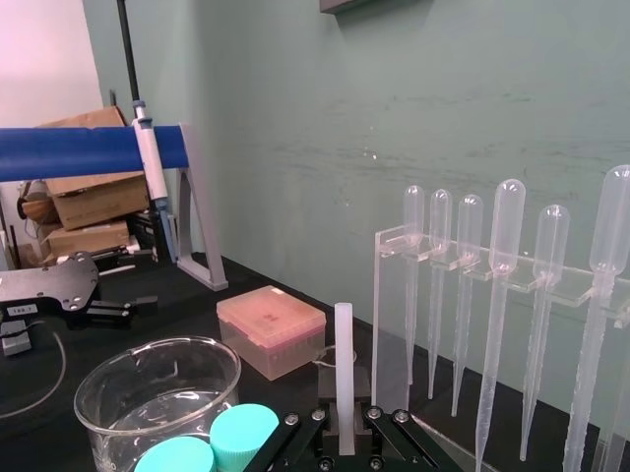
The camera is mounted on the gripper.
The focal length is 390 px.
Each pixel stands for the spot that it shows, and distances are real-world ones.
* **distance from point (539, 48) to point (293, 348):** 20.4 in.
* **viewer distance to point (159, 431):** 7.6 in.
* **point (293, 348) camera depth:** 16.8 in.
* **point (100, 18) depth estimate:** 76.9 in.
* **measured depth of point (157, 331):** 20.7 in.
